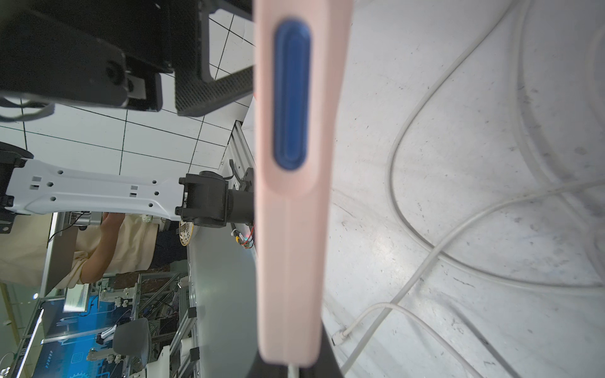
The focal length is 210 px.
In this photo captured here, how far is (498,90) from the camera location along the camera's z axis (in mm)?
167

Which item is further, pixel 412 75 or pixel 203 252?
pixel 203 252

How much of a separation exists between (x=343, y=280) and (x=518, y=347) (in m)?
0.15

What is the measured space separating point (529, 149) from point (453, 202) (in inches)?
2.21

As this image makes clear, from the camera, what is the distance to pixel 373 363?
0.703 feet

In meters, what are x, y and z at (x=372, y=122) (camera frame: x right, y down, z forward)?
(0.095, -0.075, 0.254)

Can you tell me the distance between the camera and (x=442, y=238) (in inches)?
7.16

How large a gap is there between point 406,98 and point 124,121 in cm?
64.4

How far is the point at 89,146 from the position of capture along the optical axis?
547mm

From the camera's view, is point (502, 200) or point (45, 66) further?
point (502, 200)

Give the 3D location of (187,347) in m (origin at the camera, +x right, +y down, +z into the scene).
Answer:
(-0.349, 0.485, 0.695)

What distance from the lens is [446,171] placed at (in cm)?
18.7

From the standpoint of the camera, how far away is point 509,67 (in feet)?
0.54

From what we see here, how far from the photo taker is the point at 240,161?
0.58 metres

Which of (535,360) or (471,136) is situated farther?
(471,136)

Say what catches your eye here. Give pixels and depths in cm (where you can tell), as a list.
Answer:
- loose connector (339, 337): 25.1 cm
- charging cable (292, 371)

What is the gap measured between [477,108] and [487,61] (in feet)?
0.12

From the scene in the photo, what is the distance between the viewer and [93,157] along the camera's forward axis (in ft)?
1.85
